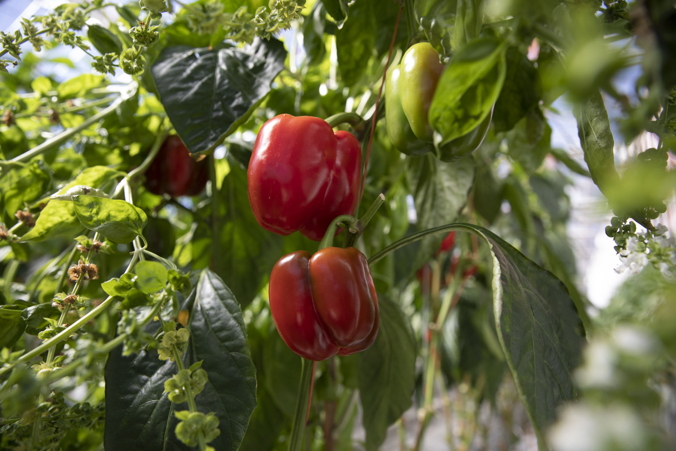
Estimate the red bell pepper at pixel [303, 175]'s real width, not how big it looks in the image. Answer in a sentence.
The red bell pepper at pixel [303, 175] measures 86 millimetres across.
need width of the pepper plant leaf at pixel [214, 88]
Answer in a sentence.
The pepper plant leaf at pixel [214, 88] is approximately 76 millimetres in width.
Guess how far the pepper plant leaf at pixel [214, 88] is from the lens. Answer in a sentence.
The pepper plant leaf at pixel [214, 88] sits 393 millimetres from the camera.
